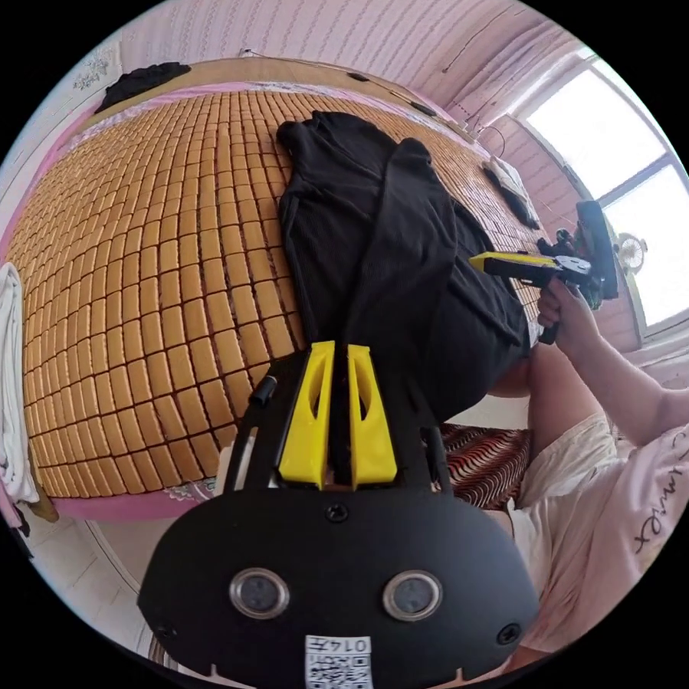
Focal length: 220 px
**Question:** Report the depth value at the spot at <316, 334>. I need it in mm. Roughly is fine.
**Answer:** 200 millimetres

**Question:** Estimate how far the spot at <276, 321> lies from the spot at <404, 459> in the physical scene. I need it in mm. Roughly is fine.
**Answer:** 164 millimetres

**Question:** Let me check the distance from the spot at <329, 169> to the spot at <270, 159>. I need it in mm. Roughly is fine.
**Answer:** 91 millimetres

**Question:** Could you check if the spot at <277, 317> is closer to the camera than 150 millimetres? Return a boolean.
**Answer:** False

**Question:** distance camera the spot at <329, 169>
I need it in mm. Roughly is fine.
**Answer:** 251 millimetres

